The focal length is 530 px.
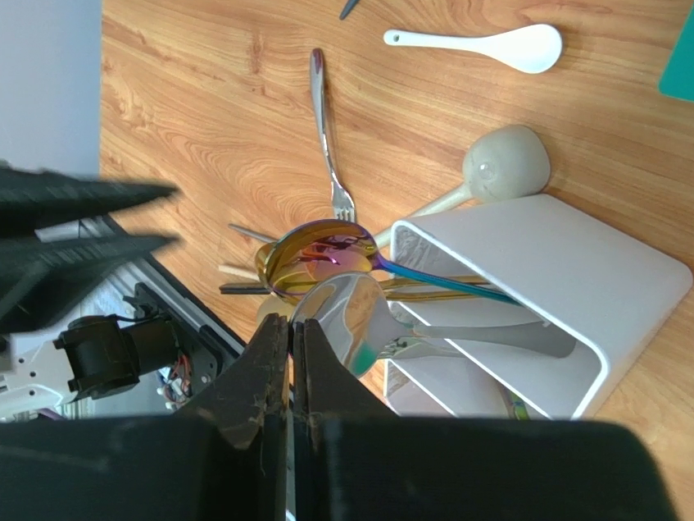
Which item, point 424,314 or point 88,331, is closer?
point 424,314

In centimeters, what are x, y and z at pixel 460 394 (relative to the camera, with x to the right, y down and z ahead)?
(6.0, 7.2, 29.0)

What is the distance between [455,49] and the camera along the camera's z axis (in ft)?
1.108

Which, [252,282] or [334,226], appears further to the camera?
[252,282]

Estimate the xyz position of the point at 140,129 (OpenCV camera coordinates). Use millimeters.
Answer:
(-256, -162, 630)

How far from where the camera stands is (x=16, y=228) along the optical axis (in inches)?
6.28

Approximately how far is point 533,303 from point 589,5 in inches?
7.25

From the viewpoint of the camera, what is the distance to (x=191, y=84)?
540mm

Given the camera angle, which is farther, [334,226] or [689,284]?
[689,284]

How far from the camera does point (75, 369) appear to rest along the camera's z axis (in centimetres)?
53.3

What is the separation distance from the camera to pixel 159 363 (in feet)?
2.035

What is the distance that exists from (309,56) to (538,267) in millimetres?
284

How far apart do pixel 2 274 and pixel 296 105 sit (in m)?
0.341

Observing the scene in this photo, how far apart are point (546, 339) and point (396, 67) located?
0.701 feet

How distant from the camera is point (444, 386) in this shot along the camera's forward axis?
0.960 feet

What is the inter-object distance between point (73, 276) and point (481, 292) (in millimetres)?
178

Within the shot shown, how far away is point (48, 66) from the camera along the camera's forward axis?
2.203ft

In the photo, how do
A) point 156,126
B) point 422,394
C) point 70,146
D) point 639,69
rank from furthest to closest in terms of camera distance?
point 70,146 → point 156,126 → point 422,394 → point 639,69

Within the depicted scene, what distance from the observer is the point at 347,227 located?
0.219 meters

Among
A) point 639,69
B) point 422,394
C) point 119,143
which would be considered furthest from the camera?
point 119,143

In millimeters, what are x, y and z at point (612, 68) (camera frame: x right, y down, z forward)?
(135, -99, 283)

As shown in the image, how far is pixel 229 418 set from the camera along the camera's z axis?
7.5 centimetres

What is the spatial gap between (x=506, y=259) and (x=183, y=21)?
18.05 inches
